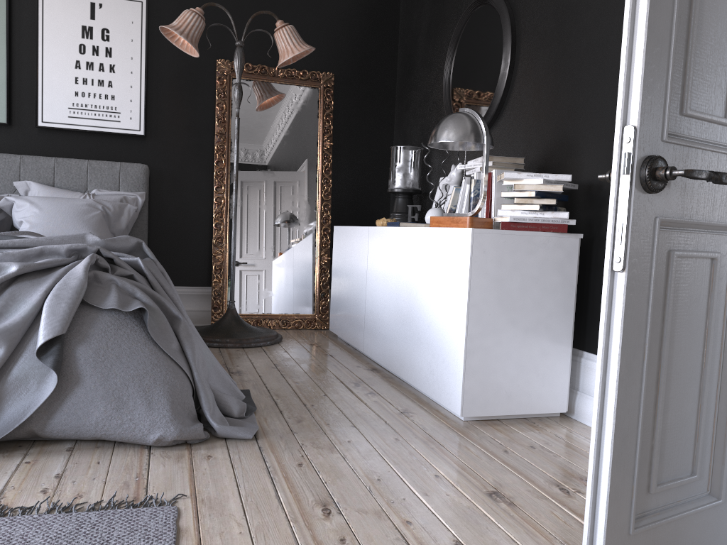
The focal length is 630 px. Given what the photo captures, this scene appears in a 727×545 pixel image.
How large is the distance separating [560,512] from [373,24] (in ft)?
15.3

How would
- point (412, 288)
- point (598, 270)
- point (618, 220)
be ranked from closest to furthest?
point (618, 220) < point (598, 270) < point (412, 288)

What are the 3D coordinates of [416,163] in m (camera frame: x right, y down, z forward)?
(0.40, -0.92, 4.76)

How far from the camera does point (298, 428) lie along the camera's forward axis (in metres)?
2.68

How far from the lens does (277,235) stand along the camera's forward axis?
208 inches

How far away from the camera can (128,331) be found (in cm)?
250

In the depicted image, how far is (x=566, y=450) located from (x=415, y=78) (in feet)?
11.7

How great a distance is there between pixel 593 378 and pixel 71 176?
3956mm

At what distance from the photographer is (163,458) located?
7.44 ft

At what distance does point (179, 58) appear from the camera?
5.06m

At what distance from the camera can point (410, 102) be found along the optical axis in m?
5.27

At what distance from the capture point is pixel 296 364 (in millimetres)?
3941

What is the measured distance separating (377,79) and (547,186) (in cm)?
312

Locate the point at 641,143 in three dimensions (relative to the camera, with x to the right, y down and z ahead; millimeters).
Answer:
(565, -288, 1280)

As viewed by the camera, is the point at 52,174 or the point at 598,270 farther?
the point at 52,174

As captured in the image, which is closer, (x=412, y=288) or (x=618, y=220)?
(x=618, y=220)

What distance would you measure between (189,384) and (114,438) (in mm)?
344

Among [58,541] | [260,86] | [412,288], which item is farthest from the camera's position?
[260,86]

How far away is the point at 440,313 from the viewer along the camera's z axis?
3.03 meters

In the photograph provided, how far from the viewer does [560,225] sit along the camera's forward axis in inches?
112

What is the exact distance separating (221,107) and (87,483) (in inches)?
147

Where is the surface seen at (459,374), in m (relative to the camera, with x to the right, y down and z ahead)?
(0.43, 0.40, 2.82)
